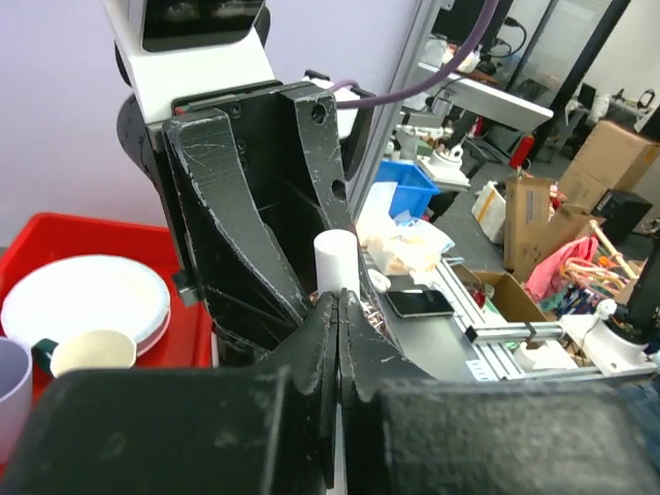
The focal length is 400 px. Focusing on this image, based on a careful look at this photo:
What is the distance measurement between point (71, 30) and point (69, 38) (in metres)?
0.011

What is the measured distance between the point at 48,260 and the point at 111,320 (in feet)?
0.617

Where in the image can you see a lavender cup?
(8,385)

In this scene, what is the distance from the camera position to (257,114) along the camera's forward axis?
0.162 meters

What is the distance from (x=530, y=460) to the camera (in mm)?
30

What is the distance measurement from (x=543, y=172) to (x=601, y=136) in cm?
63.3

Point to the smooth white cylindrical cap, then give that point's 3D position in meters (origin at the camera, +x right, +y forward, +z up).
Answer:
(335, 259), at (0.000, 0.139, -0.004)

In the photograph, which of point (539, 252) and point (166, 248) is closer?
point (166, 248)

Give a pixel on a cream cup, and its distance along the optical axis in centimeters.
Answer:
[94,354], 46.7 centimeters

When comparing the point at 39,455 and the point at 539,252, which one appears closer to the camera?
the point at 39,455

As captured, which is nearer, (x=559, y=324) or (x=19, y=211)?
(x=19, y=211)

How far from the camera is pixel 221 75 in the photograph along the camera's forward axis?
16.0 centimetres

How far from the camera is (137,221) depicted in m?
0.746

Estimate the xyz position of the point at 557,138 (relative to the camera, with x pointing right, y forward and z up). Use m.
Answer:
(2.437, 4.383, 1.201)

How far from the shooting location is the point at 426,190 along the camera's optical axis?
1088mm

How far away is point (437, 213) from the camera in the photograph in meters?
1.716

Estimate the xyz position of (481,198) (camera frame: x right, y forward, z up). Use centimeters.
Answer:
(119.1, 328.4, 40.5)

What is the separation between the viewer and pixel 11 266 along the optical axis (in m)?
0.570

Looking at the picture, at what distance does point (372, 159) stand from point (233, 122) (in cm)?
66.4

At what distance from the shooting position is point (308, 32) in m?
0.633
